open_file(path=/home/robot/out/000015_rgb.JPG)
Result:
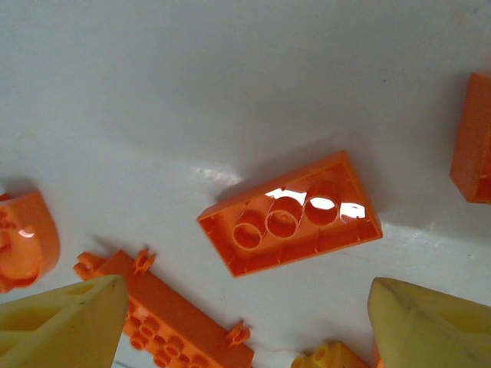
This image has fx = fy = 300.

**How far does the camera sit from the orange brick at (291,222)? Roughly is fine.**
0.11 m

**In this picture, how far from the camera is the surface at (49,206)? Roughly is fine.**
0.17 m

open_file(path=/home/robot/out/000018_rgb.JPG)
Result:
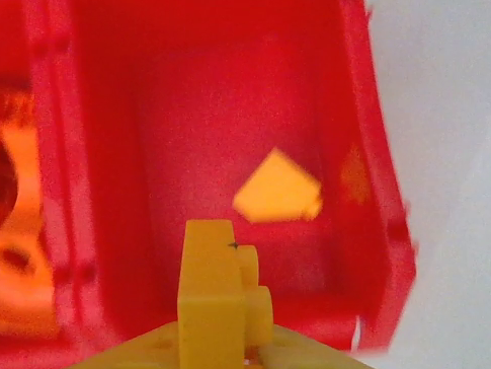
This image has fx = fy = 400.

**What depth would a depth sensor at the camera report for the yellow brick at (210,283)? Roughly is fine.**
0.06 m

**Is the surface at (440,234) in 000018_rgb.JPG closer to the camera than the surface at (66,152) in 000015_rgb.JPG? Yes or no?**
No

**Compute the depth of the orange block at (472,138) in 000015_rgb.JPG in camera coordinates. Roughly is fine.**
0.08 m

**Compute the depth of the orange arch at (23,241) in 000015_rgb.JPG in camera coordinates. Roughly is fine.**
0.17 m

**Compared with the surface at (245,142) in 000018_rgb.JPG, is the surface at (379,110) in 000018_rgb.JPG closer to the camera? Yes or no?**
Yes

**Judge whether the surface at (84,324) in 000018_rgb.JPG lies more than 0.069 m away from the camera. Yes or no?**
Yes

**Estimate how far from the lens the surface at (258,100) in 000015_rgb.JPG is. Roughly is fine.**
0.11 m

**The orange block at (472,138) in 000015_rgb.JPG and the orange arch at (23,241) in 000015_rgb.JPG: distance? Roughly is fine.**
0.22 m

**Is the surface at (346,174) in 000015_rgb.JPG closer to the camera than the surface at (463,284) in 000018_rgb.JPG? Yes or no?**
Yes

